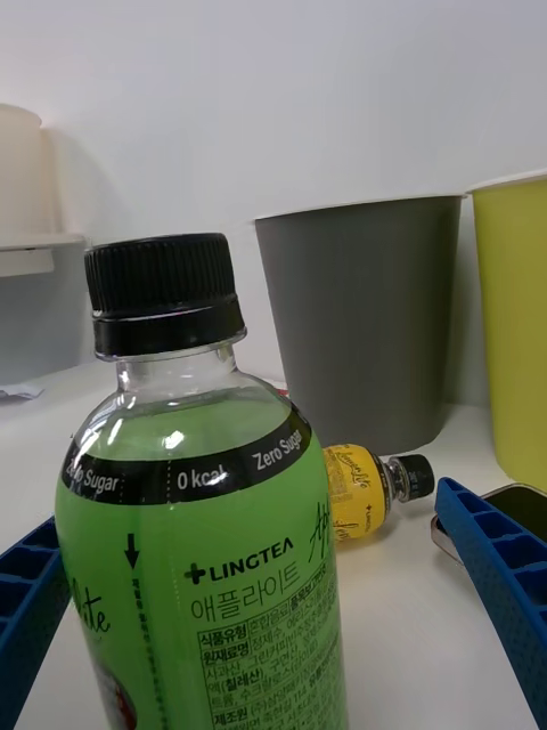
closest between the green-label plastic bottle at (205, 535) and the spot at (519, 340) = the green-label plastic bottle at (205, 535)
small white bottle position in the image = small white bottle not found
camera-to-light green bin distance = 31 cm
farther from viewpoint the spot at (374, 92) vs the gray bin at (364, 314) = the spot at (374, 92)
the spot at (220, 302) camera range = 11 cm
